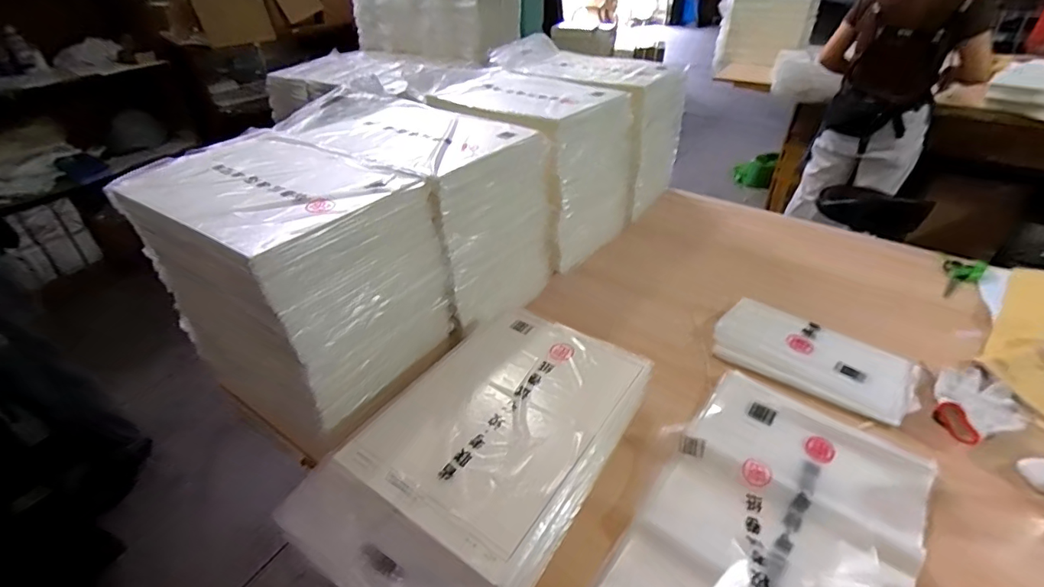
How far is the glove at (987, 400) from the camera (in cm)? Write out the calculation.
Edge pixels: (932, 415), (1029, 416)
True size ≈ 15.4 cm
Apparent size = √((1029 - 932)² + (416 - 415)²) = 97 px
Focal length ≈ 480 px
Depth = focal length · true size / apparent size = 480 · 15.4 / 97 = 76.2 cm
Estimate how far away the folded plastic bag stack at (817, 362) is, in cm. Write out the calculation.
Edge pixels: (715, 323), (920, 404)
True size ≈ 39.5 cm
Apparent size = √((920 - 715)² + (404 - 323)²) = 220 px
Depth = focal length · true size / apparent size = 480 · 39.5 / 220 = 86.2 cm
